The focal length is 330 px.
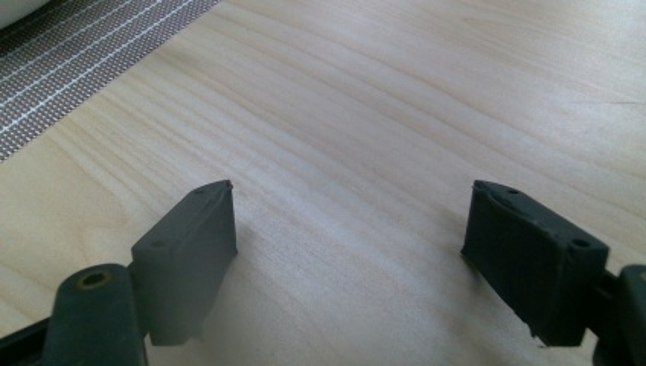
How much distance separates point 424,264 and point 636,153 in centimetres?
9.4

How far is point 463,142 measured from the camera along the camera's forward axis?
12.4 centimetres

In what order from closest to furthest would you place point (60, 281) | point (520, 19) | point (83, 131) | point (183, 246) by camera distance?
point (183, 246)
point (60, 281)
point (83, 131)
point (520, 19)

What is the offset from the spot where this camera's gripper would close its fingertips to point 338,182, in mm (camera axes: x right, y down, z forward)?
(-3, -6, 3)

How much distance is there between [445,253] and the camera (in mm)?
103

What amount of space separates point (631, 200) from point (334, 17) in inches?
5.53

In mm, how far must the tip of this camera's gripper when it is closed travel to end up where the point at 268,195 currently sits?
27

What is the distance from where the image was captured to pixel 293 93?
13.6 centimetres

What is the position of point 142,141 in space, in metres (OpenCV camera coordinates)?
(-0.068, -0.015, 0.125)

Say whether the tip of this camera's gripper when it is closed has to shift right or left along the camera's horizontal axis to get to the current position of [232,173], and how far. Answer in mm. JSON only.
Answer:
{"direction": "left", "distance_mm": 41}

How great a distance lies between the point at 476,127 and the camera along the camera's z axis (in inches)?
5.02

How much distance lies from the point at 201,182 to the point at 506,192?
0.094 metres

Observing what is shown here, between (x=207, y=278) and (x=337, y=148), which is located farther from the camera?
(x=337, y=148)

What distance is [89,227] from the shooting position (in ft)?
0.352

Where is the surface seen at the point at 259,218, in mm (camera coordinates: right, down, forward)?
(-20, 12, 109)

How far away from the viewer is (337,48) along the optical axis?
0.491ft

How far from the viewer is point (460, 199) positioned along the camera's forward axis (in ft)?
0.369

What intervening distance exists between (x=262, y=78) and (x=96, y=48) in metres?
0.080

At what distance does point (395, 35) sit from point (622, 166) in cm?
10.4

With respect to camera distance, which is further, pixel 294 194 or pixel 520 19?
pixel 520 19

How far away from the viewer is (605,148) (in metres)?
0.123

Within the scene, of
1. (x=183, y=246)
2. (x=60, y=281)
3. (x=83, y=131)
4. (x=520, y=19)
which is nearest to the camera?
(x=183, y=246)

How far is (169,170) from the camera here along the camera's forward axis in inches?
4.65

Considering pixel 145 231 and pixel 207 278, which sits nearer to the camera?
pixel 207 278

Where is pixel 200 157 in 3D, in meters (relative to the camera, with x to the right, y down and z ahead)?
(-0.044, -0.009, 0.121)

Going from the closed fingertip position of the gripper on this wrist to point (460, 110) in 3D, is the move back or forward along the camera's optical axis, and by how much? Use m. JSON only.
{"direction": "forward", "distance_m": 0.019}

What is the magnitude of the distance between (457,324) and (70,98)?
165 millimetres
